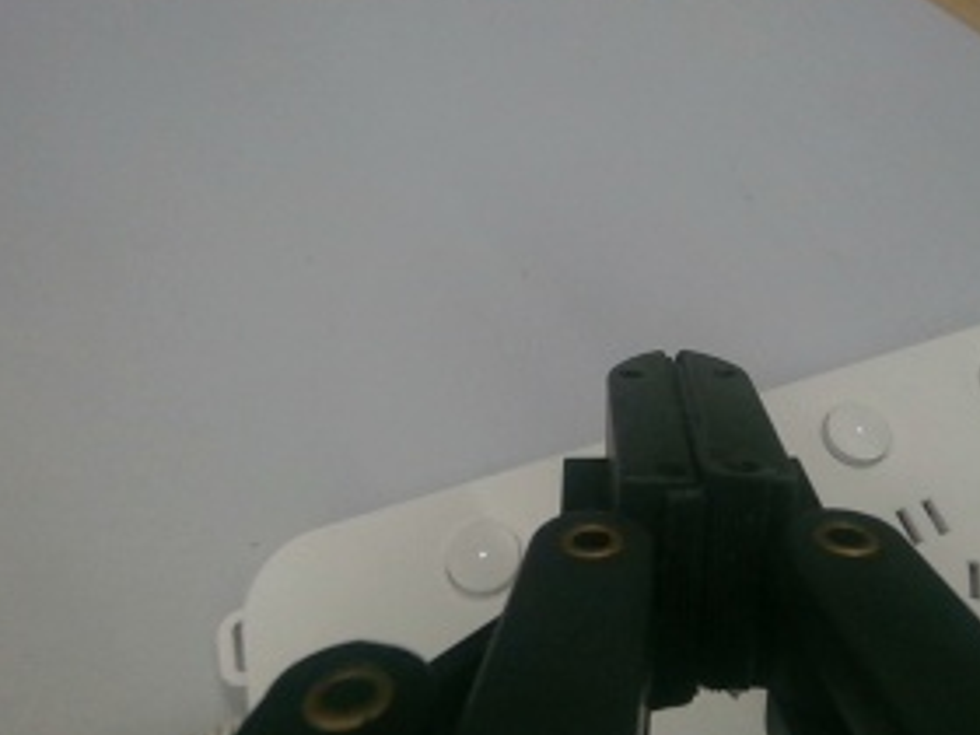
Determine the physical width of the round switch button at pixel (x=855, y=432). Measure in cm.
1.5 centimetres
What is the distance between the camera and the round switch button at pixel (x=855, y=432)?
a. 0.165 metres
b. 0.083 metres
a.
